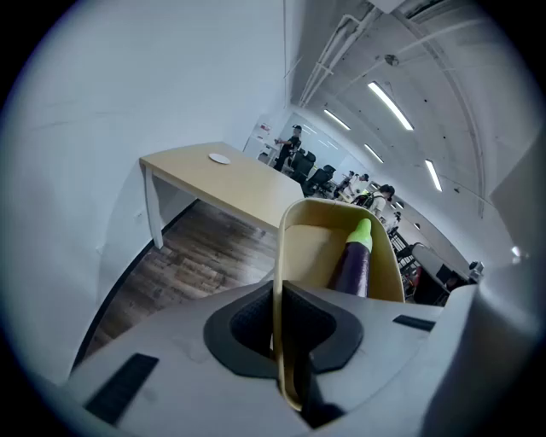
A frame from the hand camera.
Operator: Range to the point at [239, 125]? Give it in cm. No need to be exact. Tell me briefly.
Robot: Roughly 136 cm.
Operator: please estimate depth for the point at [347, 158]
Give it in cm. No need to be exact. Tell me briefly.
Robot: 481 cm or so.
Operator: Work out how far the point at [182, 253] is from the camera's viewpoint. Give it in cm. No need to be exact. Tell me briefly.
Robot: Roughly 93 cm from the viewpoint.
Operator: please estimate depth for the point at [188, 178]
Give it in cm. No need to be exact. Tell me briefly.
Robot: Around 50 cm.
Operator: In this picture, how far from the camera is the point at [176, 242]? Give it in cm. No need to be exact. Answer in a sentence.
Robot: I'd estimate 96 cm.
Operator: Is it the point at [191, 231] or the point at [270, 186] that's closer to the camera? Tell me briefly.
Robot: The point at [270, 186], by the look of it.
